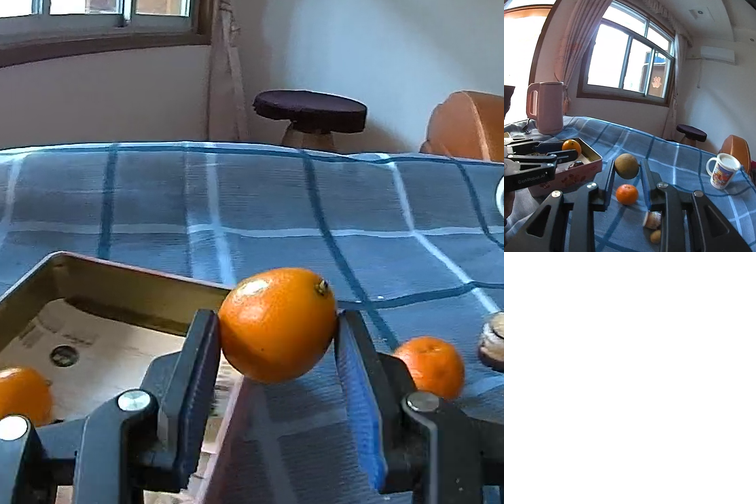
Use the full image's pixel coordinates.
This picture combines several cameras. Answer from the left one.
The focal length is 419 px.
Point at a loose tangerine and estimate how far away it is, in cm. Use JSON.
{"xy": [433, 364], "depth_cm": 21.3}
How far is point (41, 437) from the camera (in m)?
0.068
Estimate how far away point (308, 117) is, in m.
2.109
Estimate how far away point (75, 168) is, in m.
0.392
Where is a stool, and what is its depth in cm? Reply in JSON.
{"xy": [311, 109], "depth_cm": 208.2}
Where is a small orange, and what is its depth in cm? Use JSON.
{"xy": [15, 395], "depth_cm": 16.2}
